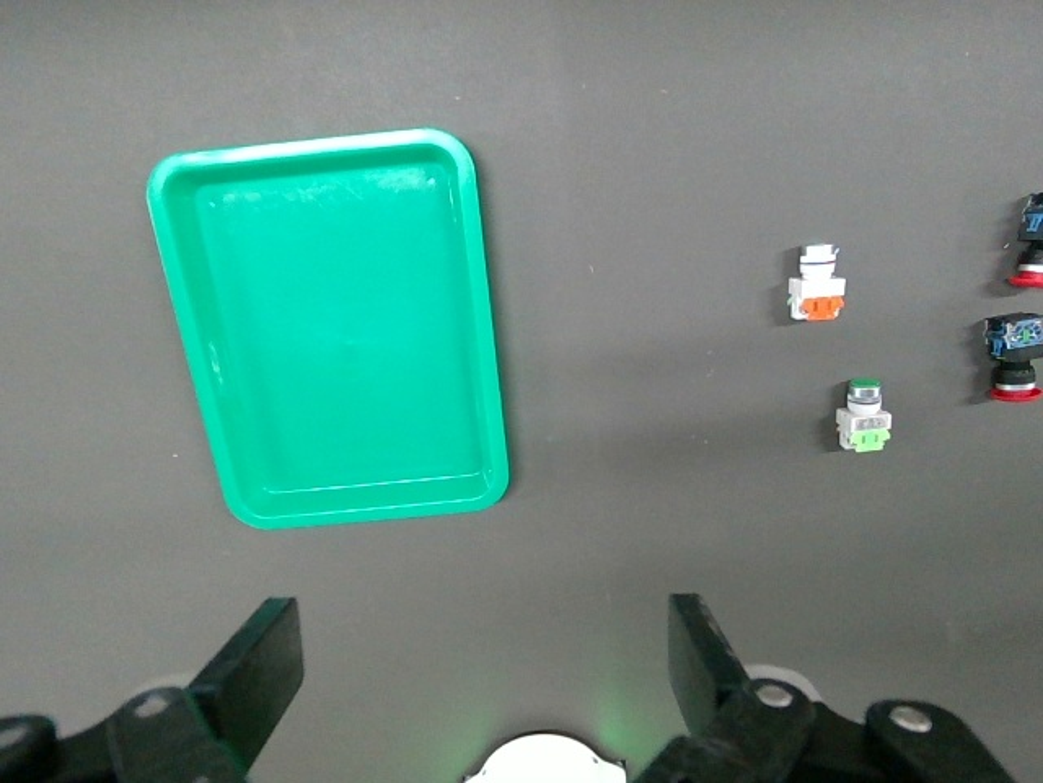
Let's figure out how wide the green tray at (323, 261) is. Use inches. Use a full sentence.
The span of the green tray at (323, 261) from edge to edge is 10.4 inches.
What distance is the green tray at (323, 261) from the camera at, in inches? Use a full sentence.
The camera is separated from the green tray at (323, 261) by 21.4 inches.
